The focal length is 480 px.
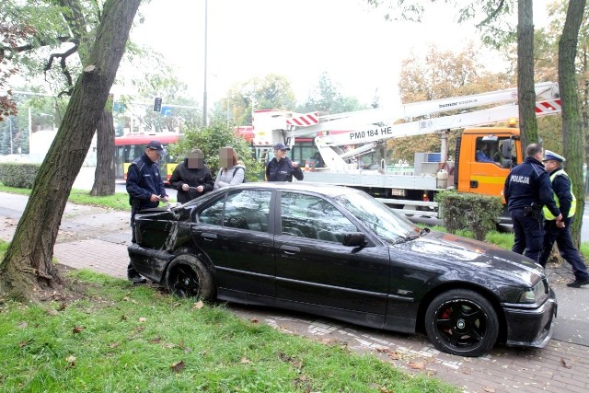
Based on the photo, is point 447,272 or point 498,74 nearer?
point 447,272

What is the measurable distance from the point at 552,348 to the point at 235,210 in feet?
11.0

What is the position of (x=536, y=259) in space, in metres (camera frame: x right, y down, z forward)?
(3.05, 0.79, 6.02)

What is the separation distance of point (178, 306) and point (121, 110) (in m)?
11.8

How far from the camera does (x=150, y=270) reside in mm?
5574

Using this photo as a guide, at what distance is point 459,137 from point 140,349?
9496 mm

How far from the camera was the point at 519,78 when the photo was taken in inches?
301

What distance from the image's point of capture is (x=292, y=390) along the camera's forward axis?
3117 mm

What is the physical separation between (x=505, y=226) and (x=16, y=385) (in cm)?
1058

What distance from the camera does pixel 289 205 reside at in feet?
16.2

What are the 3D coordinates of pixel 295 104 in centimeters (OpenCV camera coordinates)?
(17, -1116, 5784)

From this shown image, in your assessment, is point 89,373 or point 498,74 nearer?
point 89,373

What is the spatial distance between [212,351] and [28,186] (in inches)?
760

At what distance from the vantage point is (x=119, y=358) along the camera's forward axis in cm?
347

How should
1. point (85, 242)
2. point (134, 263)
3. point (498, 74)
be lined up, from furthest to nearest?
1. point (498, 74)
2. point (85, 242)
3. point (134, 263)

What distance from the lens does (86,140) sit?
515cm

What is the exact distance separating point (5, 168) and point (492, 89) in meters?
22.6

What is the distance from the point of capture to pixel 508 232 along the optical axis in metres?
10.7

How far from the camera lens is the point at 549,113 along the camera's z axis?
11.0 metres

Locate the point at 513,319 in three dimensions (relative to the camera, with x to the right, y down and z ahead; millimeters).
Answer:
(1788, 1009, 3904)

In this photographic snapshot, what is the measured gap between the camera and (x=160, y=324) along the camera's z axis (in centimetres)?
425

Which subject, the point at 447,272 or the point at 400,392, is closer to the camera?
the point at 400,392

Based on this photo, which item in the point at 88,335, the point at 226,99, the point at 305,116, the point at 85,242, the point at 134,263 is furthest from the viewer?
the point at 226,99
